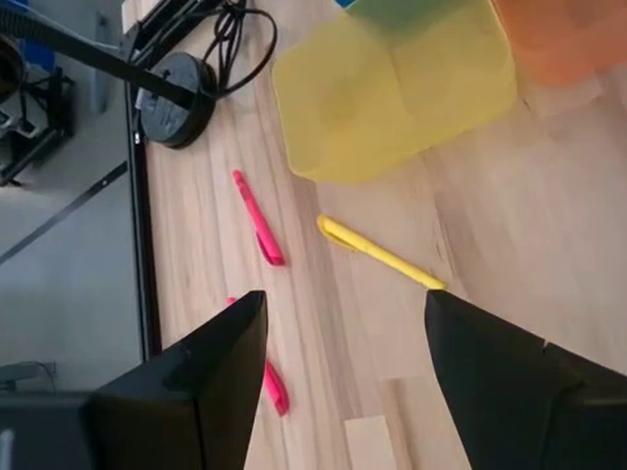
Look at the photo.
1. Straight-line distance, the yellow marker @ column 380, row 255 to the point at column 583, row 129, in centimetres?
Around 17.4 cm.
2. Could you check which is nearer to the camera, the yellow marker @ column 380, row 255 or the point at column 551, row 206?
The point at column 551, row 206.
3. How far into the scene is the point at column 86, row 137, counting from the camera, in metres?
Around 2.709 m.
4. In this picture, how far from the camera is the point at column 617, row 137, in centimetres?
Around 28.3 cm.
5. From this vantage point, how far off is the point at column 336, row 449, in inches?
Around 14.6 in.
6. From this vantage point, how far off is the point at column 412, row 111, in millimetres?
Around 376 mm.
